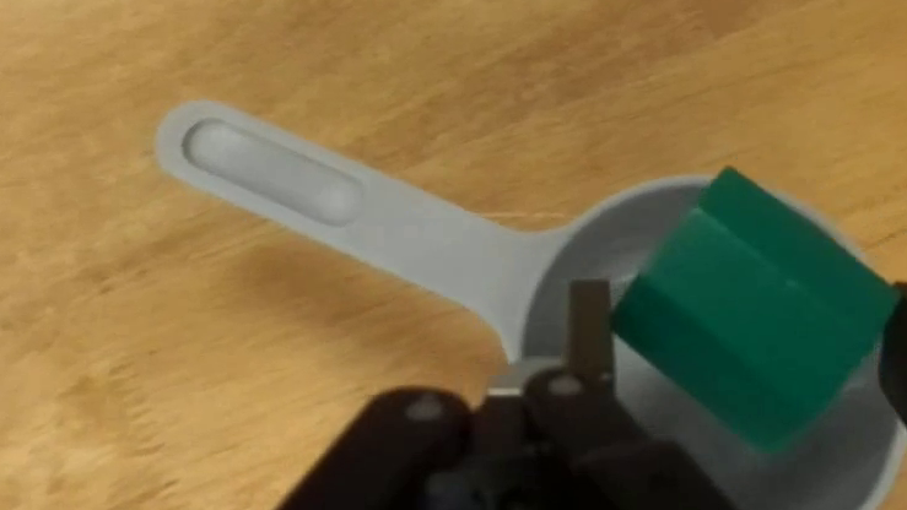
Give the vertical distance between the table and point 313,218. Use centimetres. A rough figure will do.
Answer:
6 cm
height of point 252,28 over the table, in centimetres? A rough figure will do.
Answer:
0 cm
